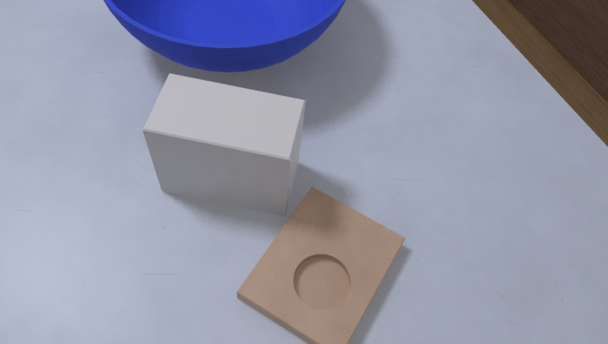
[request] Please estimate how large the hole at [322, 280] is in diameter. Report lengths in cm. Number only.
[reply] 2.9
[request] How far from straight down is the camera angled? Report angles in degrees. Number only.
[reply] 33
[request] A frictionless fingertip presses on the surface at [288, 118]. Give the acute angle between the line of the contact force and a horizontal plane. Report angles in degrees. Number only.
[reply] 90
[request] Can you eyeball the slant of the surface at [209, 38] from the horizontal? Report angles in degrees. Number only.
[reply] 0
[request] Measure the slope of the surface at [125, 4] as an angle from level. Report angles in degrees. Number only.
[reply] 56
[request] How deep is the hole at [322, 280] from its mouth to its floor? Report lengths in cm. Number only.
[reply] 0.5
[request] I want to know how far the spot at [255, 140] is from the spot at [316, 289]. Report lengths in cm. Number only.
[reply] 8.2
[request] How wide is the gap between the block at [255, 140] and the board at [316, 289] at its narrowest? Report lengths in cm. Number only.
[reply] 0.4
